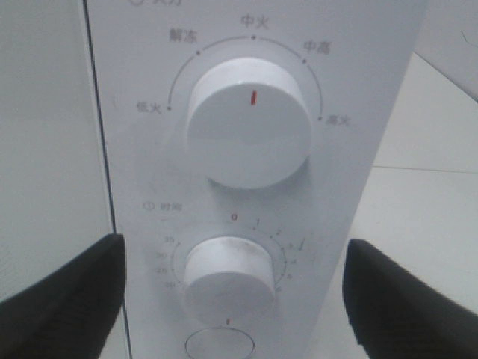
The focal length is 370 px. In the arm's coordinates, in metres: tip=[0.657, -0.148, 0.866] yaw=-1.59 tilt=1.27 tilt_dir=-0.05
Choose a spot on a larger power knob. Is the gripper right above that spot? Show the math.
Larger power knob: pixel (248, 124)
Spot straight below the gripper: below the image
Gap right in the image ≈ -0.002 m
Gap up in the image ≈ 0.015 m
Image right, in the arm's axes = (cos(yaw), sin(yaw)) = (cos(-1.59), sin(-1.59)) = (-0.019, -1.000)
Image up, in the arm's axes = (-sin(yaw), cos(yaw)) = (1.000, -0.019)
Move = gap right * image right + gap up * image up = -0.002 * (-0.019, -1.000) + 0.015 * (1.000, -0.019) = (0.015, 0.002) m
Goal = tip + move = (0.657, -0.148) + (0.015, 0.002) = (0.672, -0.146) m
Length of the move = sqrt(0.015^2 + 0.002^2) = 0.015 m
Lined up (within 0.02 m)? 0.015 < 0.02, so yes
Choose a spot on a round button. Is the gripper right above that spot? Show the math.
Round button: pixel (221, 345)
Spot straight below the gripper: below the image
Gap right in the image ≈ 0.000 m
Gap up in the image ≈ 0.019 m
Image right, in the arm's axes = (cos(yaw), sin(yaw)) = (cos(-1.59), sin(-1.59)) = (-0.019, -1.000)
Image up, in the arm's axes = (-sin(yaw), cos(yaw)) = (1.000, -0.019)
Move = gap right * image right + gap up * image up = 0.000 * (-0.019, -1.000) + 0.019 * (1.000, -0.019) = (0.019, 0.000) m
Goal = tip + move = (0.657, -0.148) + (0.019, 0.000) = (0.676, -0.148) m
Length of the move = sqrt(0.019^2 + 0.000^2) = 0.019 m
Lined up (within 0.02 m)? 0.019 < 0.02, so yes
